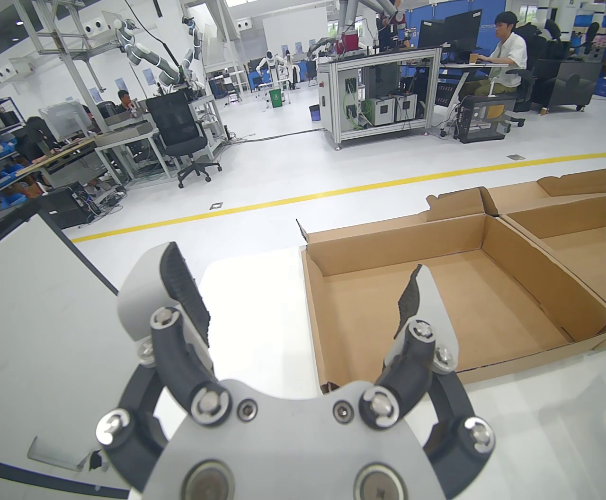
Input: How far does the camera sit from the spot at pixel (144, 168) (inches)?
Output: 139.1 in
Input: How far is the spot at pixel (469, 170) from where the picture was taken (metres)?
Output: 1.959 m
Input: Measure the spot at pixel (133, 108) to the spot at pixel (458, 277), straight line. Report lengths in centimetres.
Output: 454.8 cm
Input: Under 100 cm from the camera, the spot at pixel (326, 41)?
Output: no
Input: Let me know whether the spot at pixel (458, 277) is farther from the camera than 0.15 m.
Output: yes
